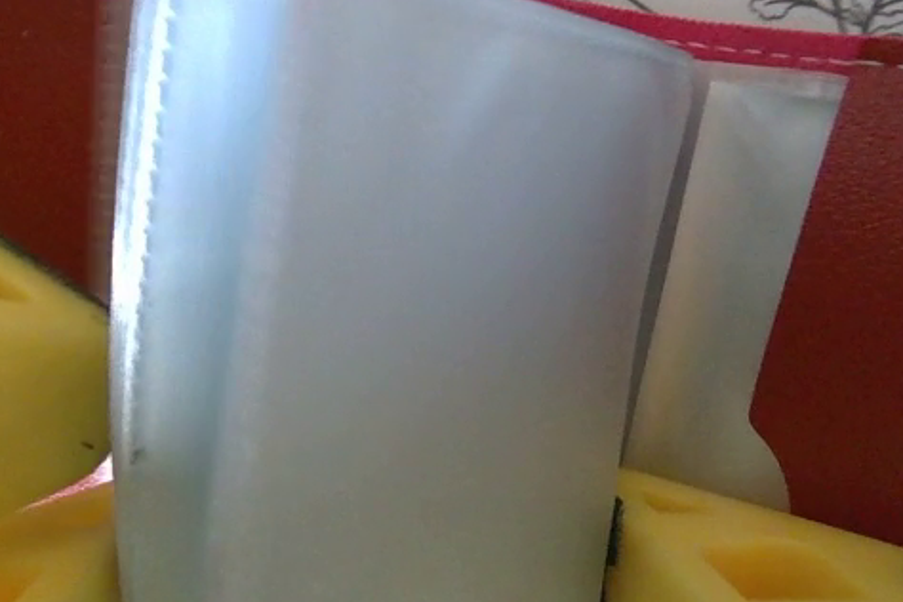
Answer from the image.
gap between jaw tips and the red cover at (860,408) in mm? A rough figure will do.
55
